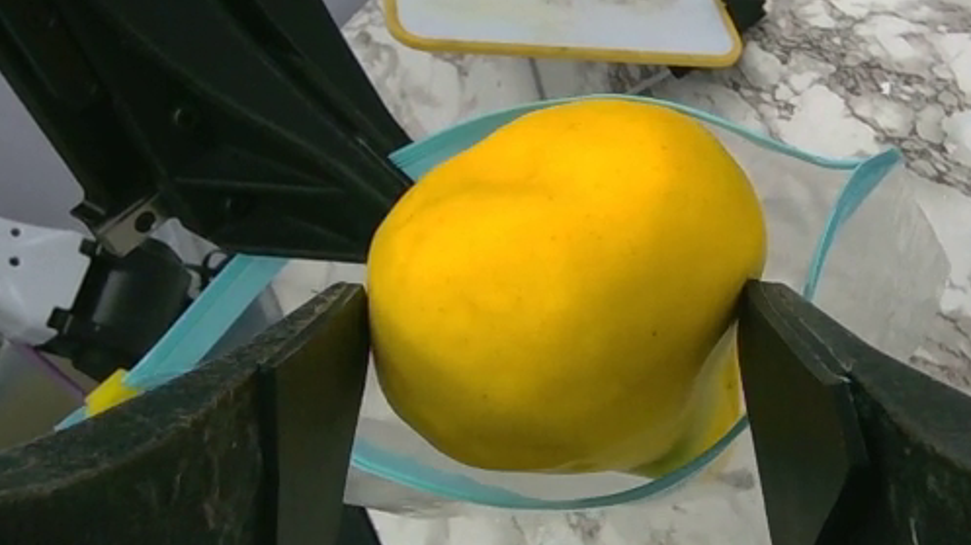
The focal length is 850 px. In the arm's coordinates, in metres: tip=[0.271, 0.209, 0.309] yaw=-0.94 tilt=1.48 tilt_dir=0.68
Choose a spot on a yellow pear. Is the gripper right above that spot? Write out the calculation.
Yellow pear: pixel (569, 251)
Spot straight below the gripper: (557, 297)
Error right in the image ≈ 0.014 m
Error up in the image ≈ -0.005 m (measured in the arm's xy plane; from this camera angle, the point appears above the landing spot)
Image right, in the arm's axes = (cos(yaw), sin(yaw)) = (cos(-0.94), sin(-0.94)) = (0.590, -0.808)
Image up, in the arm's axes = (-sin(yaw), cos(yaw)) = (0.808, 0.590)
Move = error right · image right + error up · image up = 0.014 · (0.590, -0.808) + (-0.005) · (0.808, 0.590) = (0.004, -0.014) m
Target = tip + move = (0.271, 0.209) + (0.004, -0.014) = (0.275, 0.195) m
Length of the move = √(0.004² + (-0.014)²) = 0.015 m
Lined up (within 0.02 m)? 0.015 < 0.02, so yes
